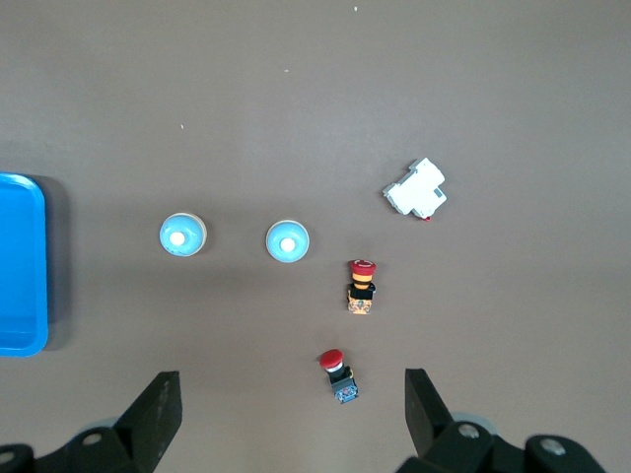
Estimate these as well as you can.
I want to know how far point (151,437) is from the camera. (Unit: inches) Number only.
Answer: 4.8
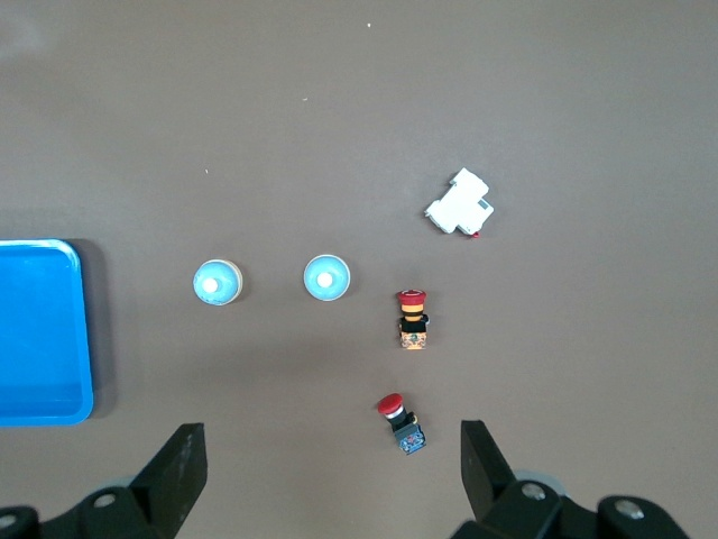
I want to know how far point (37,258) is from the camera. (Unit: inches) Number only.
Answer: 24.2
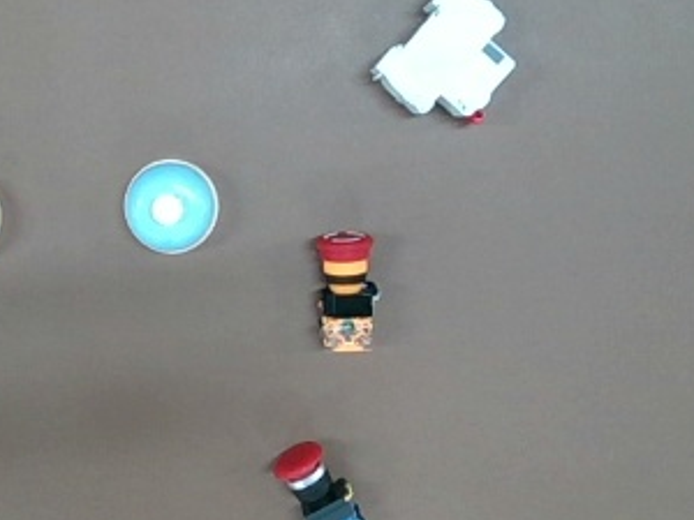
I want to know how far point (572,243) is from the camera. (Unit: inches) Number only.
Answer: 25.1
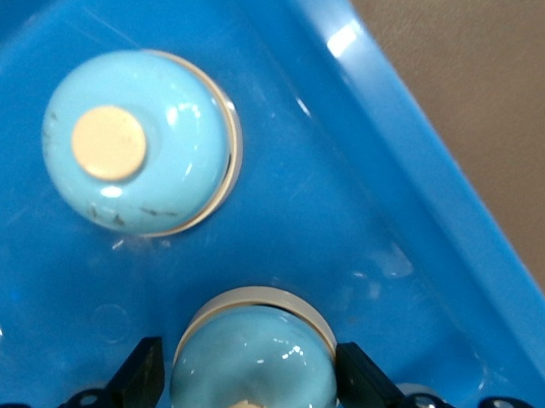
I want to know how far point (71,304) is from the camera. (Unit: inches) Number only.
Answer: 6.4
